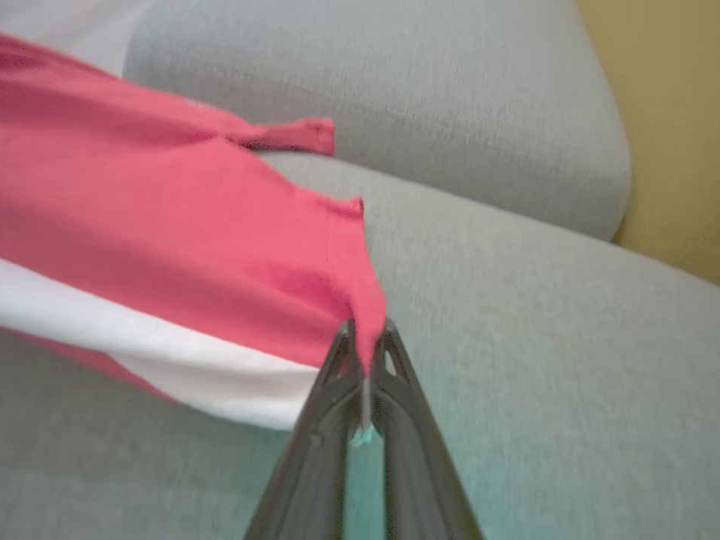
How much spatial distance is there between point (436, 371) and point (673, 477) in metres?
0.120

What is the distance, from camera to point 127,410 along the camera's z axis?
0.121 meters

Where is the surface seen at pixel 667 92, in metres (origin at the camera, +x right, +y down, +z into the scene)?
(0.347, -0.201, 0.419)

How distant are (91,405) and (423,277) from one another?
0.487 ft

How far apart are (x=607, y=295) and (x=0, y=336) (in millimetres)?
297

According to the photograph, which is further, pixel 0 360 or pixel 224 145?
pixel 224 145

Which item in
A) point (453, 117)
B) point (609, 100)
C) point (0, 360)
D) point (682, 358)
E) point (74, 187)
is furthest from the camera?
point (609, 100)

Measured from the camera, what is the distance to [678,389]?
0.190 meters

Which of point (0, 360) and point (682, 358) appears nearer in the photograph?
point (0, 360)

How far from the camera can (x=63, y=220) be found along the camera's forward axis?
0.487 feet

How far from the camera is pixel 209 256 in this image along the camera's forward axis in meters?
0.153

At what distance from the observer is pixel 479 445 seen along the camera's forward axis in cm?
14.3

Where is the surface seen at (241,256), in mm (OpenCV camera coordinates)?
(-50, -5, 157)

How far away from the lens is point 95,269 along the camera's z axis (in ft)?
0.468

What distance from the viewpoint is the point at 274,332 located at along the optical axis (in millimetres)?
137

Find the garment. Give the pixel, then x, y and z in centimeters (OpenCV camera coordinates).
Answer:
(106,224), at (-10.4, -1.8, 15.2)

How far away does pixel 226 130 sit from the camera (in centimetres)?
23.8

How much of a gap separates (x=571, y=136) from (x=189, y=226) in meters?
0.382
